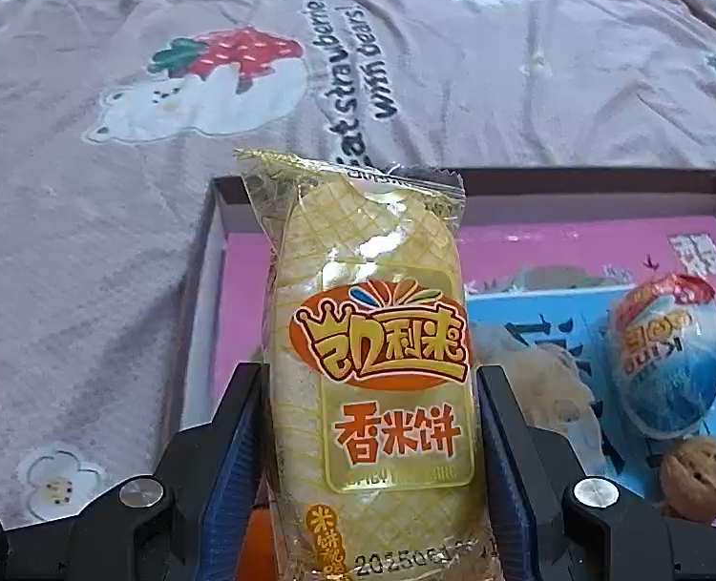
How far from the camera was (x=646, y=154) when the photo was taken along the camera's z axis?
35.7 centimetres

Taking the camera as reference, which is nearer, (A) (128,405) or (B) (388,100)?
(A) (128,405)

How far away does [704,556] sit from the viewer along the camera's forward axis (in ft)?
0.220

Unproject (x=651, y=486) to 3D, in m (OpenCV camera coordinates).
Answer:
(0.114, 0.080, 0.204)

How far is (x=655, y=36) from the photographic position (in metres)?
0.473

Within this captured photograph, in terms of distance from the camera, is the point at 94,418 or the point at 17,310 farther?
the point at 17,310

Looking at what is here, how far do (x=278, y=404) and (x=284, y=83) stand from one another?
13.37 inches

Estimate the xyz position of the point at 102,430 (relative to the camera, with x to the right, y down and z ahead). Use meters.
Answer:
(-0.101, 0.058, 0.216)

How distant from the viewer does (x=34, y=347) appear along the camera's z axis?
239 millimetres

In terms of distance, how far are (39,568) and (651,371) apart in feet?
0.657

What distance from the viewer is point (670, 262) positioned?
0.937 ft

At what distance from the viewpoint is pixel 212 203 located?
0.907 ft

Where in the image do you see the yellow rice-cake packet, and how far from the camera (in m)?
(371,385), 0.101 m

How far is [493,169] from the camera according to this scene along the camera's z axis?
0.954ft

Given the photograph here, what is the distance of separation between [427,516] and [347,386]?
0.026 metres

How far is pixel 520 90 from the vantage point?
402 millimetres
